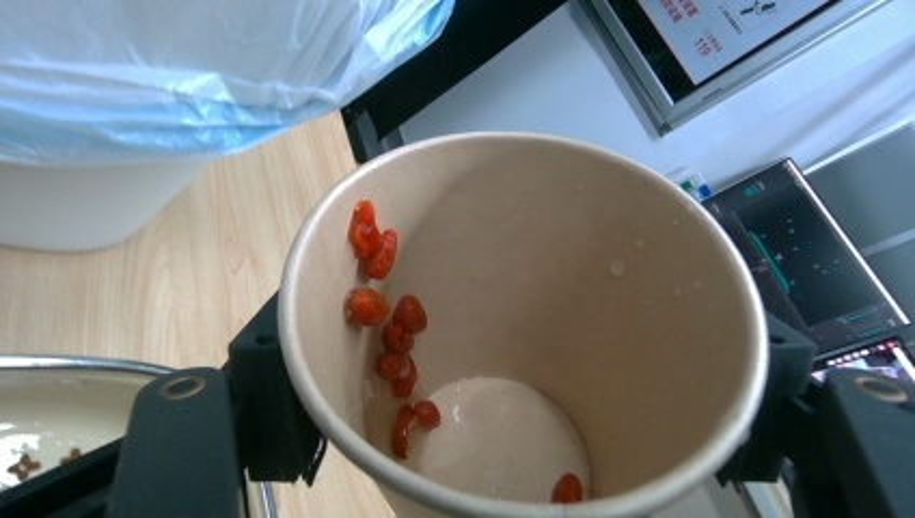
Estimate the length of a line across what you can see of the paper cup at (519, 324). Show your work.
Actual span: about 7.0 cm
Edges: (279, 324), (765, 324)
Span in pixels = 765 - 279 = 486 px
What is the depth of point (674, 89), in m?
1.350
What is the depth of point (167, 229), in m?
0.333
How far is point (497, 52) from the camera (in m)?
1.503
